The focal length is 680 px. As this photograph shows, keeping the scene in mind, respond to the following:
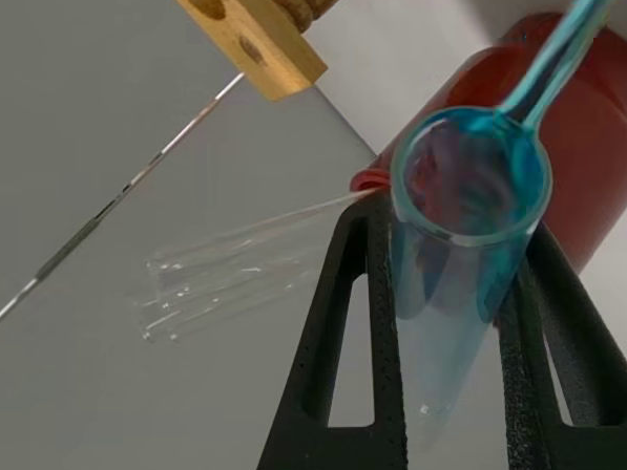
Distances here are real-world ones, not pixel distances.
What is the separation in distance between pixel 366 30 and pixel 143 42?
136mm

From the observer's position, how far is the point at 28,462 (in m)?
0.401

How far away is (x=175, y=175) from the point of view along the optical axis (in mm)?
411

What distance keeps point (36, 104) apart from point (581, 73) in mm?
290

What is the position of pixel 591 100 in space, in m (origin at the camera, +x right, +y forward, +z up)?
(0.088, 0.207, 0.043)

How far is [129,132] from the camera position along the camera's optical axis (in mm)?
399

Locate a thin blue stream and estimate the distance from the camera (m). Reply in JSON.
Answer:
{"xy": [590, 7], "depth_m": 0.214}

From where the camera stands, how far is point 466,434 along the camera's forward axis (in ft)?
1.672

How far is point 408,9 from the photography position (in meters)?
0.294

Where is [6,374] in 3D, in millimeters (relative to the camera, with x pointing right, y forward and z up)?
(-168, 392, -77)

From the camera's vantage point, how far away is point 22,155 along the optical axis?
38.2 cm

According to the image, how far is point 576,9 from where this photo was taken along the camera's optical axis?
219mm

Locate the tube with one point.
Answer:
(445,291)

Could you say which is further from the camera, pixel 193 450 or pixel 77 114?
pixel 193 450

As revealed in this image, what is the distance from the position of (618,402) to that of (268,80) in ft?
0.530

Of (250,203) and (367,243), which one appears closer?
(367,243)

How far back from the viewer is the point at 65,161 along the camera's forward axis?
1.278ft

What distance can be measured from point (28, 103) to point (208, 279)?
139mm
